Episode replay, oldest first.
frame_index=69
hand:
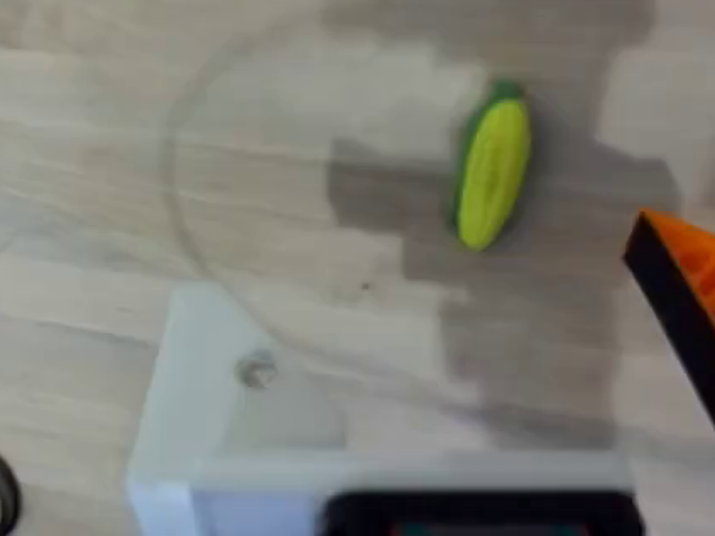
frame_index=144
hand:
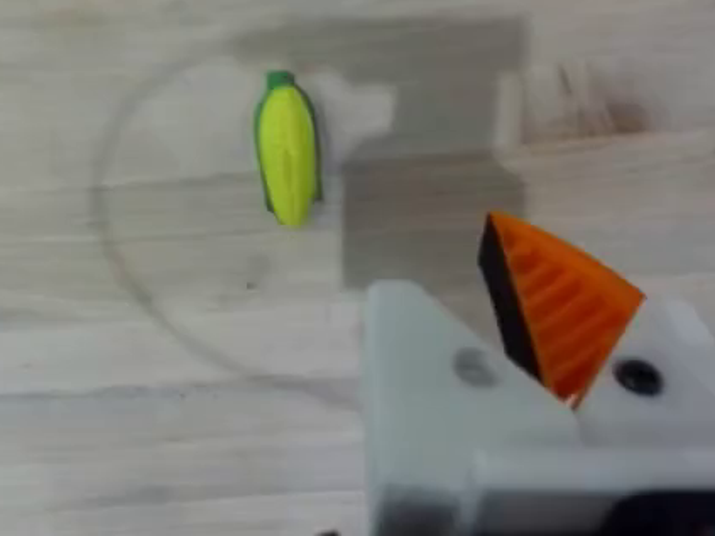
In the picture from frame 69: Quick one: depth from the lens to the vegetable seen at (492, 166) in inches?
12.7in
